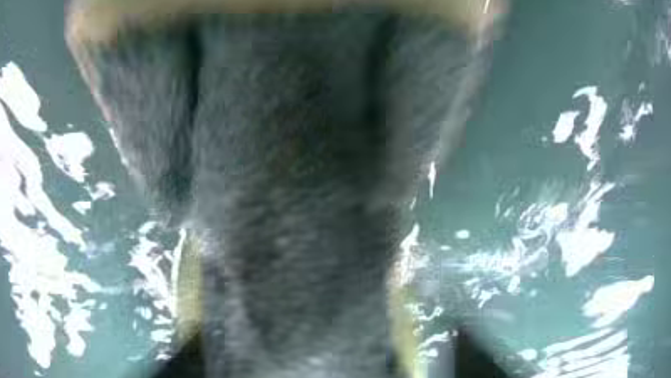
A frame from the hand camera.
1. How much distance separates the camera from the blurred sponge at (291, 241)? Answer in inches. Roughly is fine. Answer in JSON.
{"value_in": 3}
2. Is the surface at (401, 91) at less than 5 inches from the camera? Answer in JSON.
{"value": true}
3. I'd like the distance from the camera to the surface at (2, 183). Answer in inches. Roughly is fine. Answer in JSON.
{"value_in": 4}
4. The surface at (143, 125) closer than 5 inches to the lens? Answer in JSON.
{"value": true}
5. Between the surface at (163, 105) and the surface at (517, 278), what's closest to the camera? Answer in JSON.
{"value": "surface at (163, 105)"}
